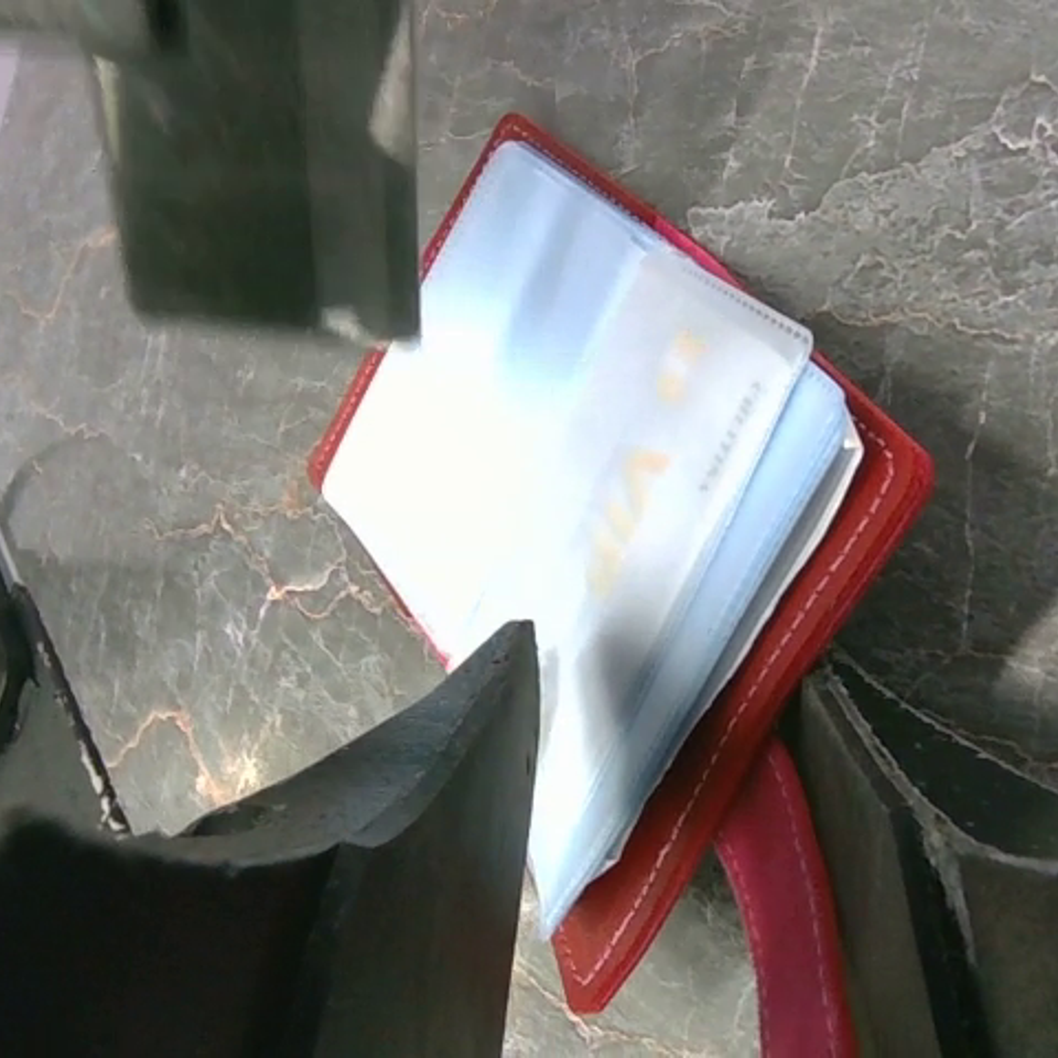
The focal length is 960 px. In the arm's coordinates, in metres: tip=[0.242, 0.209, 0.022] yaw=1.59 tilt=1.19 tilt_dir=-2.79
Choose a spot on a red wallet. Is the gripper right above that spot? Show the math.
Red wallet: pixel (697, 803)
Going straight down, the gripper lands at: (659, 639)
Gap right in the picture ~ 0.011 m
Gap up in the picture ~ -0.024 m
Picture right, in the arm's axes = (cos(yaw), sin(yaw)) = (cos(1.59), sin(1.59)) = (-0.019, 1.000)
Picture up, in the arm's axes = (-sin(yaw), cos(yaw)) = (-1.000, -0.019)
Move = gap right * picture right + gap up * picture up = 0.011 * (-0.019, 1.000) + (-0.024) * (-1.000, -0.019) = (0.024, 0.011) m
Target = tip + move = (0.242, 0.209) + (0.024, 0.011) = (0.266, 0.220) m
Length of the move = sqrt(0.024**2 + 0.011**2) = 0.026 m
Lined up (within 0.02 m)? 0.026 >= 0.02, so no
